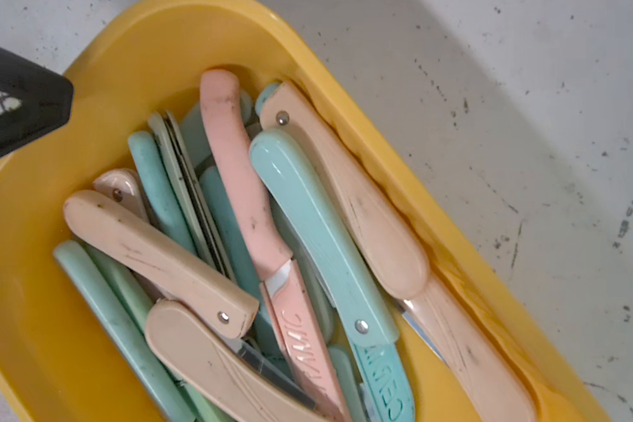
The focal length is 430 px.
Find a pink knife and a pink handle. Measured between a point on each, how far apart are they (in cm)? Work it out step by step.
Pink knife: pixel (299, 335), depth: about 18.6 cm
Pink handle: pixel (218, 84), depth: about 18.2 cm
Offset across the image: about 10.6 cm
Depth offset = 18.6 - 18.2 = 0.4 cm
Straight-line distance = sqrt(offset across the image^2 + depth offset^2) = sqrt(10.6^2 + 0.4^2) = 10.6 cm
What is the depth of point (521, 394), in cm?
17.7
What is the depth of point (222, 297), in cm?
17.2
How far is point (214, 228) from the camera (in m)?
0.189
